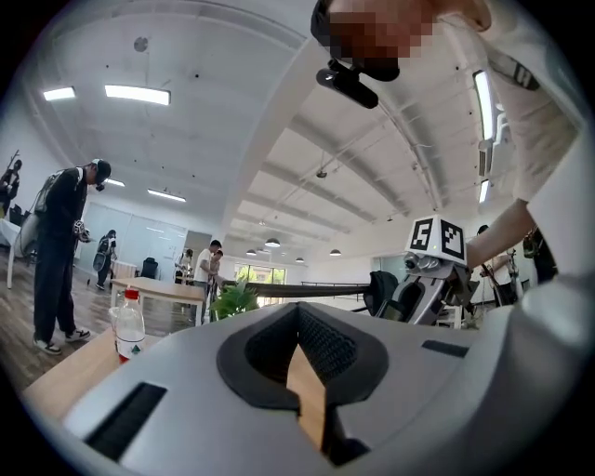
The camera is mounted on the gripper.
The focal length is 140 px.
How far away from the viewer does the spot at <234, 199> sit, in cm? 198.9 cm from the camera.
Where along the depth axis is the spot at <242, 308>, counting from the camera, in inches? Somewhere near 16.0 in.
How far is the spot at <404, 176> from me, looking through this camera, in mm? 3004 mm from the camera.
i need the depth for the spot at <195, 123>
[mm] The depth is 1968 mm.
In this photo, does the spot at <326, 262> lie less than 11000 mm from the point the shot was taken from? Yes.
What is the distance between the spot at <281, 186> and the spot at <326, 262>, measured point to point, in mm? approx 5189 mm
